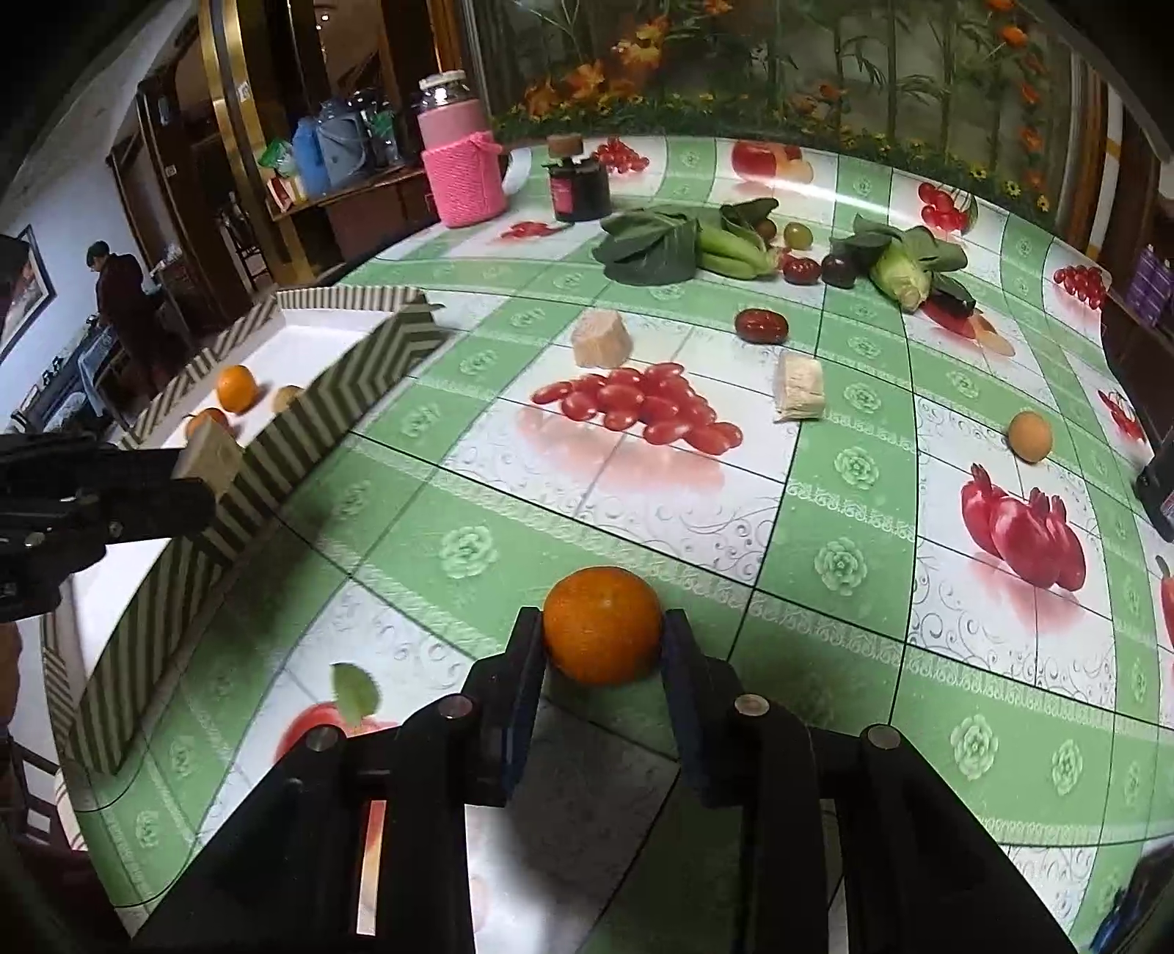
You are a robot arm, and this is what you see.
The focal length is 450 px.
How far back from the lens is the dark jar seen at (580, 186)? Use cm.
Approximately 34.1 centimeters
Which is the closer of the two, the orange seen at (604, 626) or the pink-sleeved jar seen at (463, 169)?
The orange
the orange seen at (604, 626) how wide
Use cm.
Approximately 3.0 centimeters
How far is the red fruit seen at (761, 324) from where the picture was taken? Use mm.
Approximately 209 millimeters
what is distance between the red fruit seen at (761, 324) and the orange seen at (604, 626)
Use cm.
Approximately 17.9 centimeters
